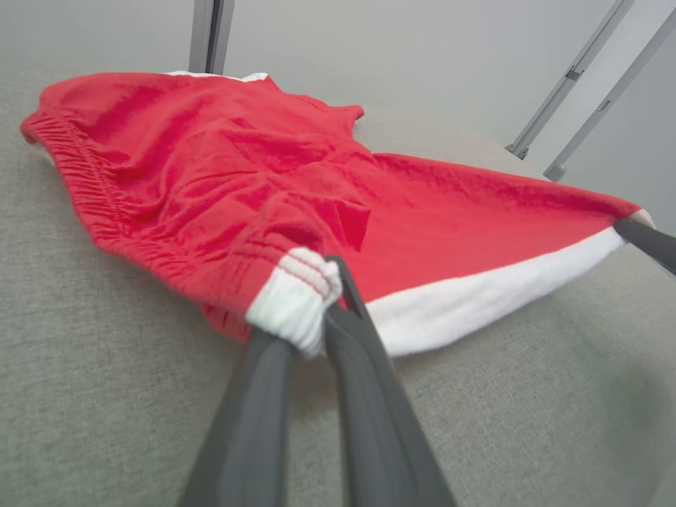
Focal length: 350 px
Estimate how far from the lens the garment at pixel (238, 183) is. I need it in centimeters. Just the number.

16.3

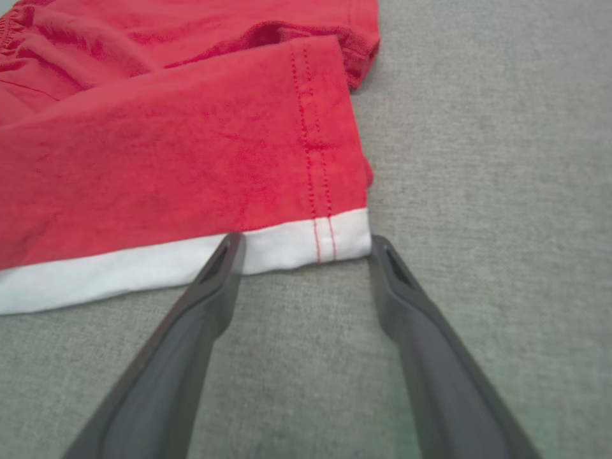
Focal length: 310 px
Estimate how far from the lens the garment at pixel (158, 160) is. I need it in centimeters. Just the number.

11.0

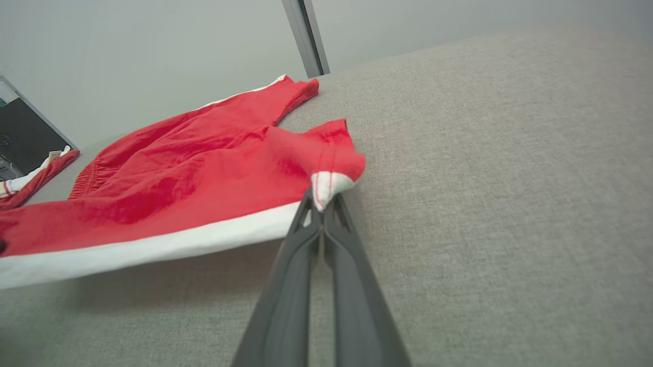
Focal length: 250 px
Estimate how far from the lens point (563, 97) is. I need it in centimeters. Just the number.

19.3

